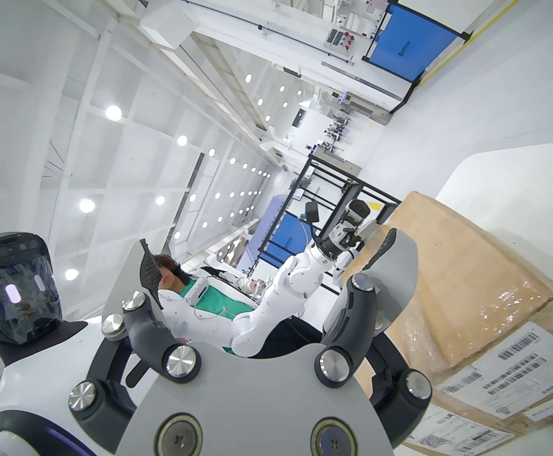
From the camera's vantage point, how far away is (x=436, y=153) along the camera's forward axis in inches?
71.67

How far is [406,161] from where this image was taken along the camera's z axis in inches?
92.43

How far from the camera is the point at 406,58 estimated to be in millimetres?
2966

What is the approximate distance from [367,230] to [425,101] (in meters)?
3.44

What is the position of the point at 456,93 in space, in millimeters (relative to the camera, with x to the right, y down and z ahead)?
(2029, -1353, 1921)

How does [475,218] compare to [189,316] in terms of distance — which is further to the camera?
[189,316]

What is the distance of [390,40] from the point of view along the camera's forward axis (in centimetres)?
284.6

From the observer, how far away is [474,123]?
1.47 meters

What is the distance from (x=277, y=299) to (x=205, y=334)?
25.8 cm

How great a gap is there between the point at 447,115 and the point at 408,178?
728 mm

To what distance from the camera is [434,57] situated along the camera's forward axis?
8.692 feet

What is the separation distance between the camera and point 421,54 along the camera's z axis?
275.1cm

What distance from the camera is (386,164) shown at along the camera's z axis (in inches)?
116.41

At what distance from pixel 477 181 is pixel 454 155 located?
163.0cm

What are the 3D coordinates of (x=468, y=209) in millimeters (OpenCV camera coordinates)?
(459, -32, 422)

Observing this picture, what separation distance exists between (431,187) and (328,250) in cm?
176.0

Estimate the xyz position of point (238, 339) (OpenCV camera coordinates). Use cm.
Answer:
(-7.6, 36.9, 66.1)

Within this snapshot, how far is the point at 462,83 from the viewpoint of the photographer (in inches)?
74.66

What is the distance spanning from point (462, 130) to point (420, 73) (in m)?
2.34
